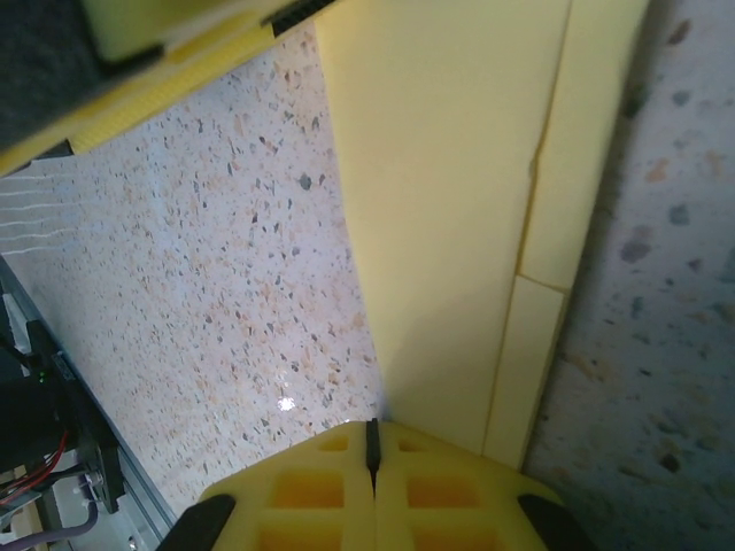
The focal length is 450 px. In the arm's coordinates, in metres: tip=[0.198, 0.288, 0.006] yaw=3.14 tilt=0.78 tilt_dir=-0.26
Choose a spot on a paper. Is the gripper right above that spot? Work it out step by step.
Paper: at (448, 206)
Going straight down, the gripper lands at: (381, 442)
Offset right in the image ≈ 0.016 m
Offset up in the image ≈ 0.050 m
Image right, in the arm's axes = (cos(yaw), sin(yaw)) = (cos(3.14), sin(3.14)) = (-1.000, 0.002)
Image up, in the arm's axes = (-sin(yaw), cos(yaw)) = (-0.002, -1.000)
Move = offset right × image right + offset up × image up = 0.016 × (-1.000, 0.002) + 0.050 × (-0.002, -1.000) = (-0.016, -0.050) m
New position = tip + move = (0.198, 0.288) + (-0.016, -0.050) = (0.182, 0.238) m
Distance to move = √((-0.016)² + (-0.050)²) = 0.052 m
Lined up (within 0.02 m)? 0.052 ≥ 0.02, so no
